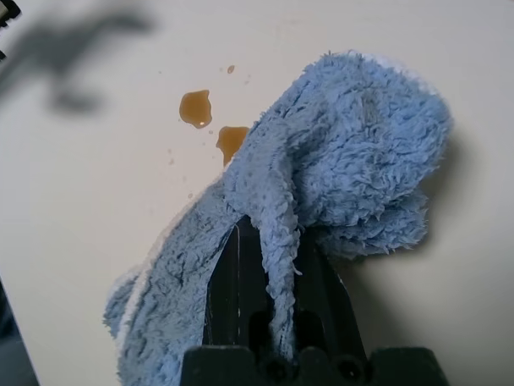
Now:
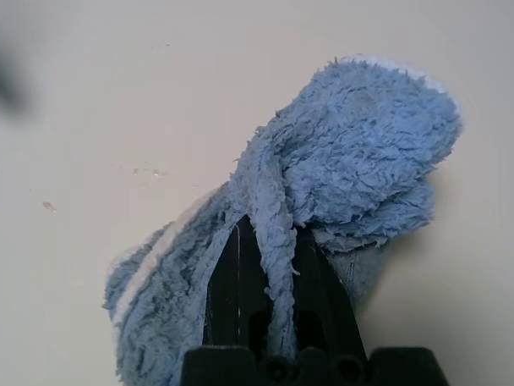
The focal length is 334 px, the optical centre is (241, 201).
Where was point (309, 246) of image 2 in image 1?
on the gripper
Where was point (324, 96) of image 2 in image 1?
moved
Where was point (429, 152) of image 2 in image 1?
moved
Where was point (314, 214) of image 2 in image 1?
moved
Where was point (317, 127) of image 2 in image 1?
moved
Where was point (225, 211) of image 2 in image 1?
moved
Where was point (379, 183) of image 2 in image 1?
moved
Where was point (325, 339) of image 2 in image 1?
on the gripper
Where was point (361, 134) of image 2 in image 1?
moved
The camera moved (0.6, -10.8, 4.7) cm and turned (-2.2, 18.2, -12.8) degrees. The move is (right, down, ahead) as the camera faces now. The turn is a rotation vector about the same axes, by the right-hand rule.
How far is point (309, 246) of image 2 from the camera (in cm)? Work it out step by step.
Match in image 1: it moves with the camera, so can't triangulate
Estimated depth ≈ 9.7 cm
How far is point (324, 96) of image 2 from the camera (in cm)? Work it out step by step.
Match in image 1: it moved, so can't triangulate
Estimated depth ≈ 10.8 cm
